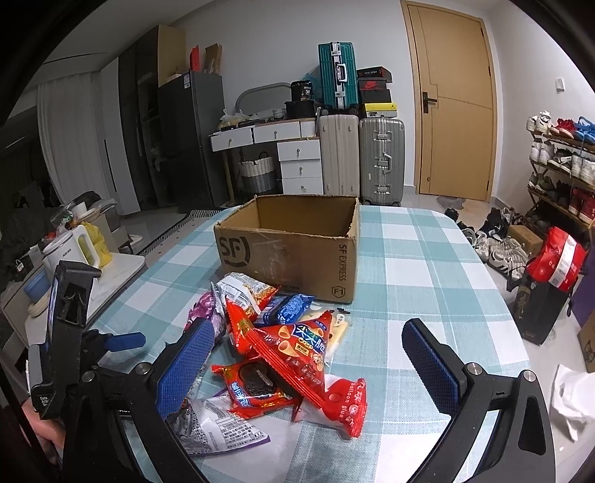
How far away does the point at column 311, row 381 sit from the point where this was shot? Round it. About 19 centimetres.
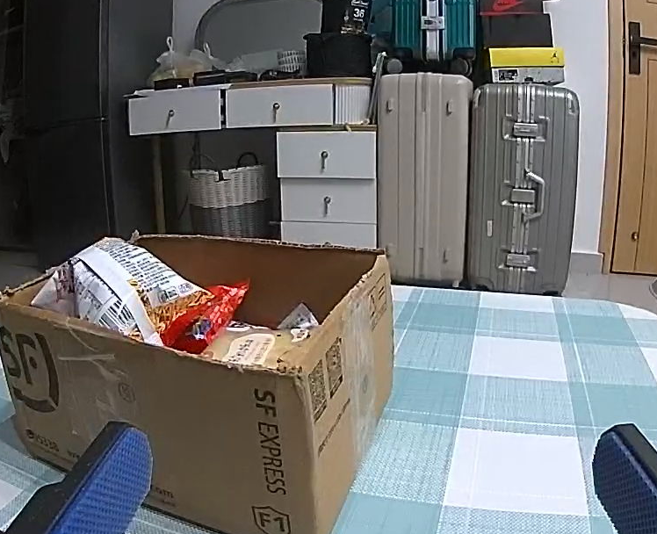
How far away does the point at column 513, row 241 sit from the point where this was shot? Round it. About 185 centimetres.
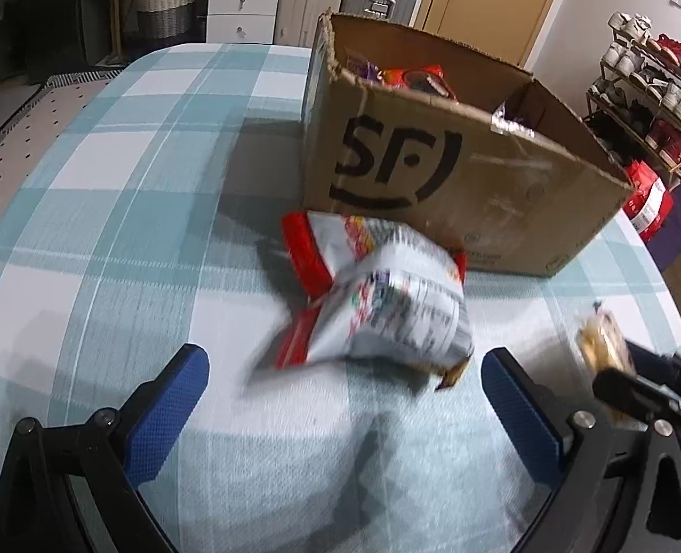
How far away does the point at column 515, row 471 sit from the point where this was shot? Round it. About 15 centimetres.
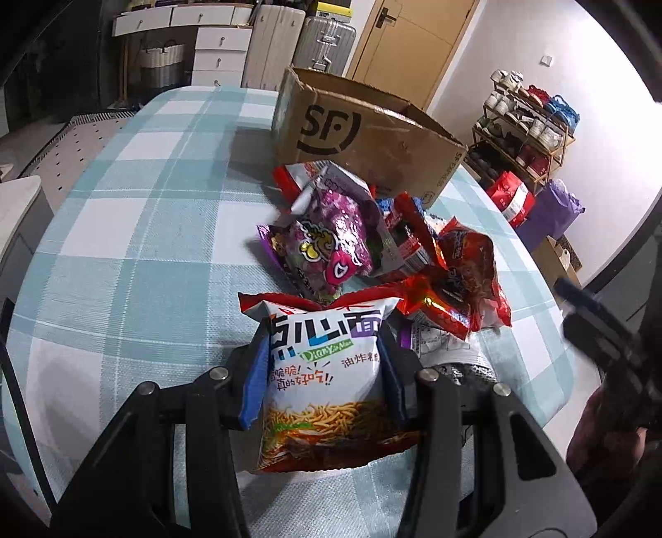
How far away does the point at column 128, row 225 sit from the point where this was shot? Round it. About 20 centimetres.
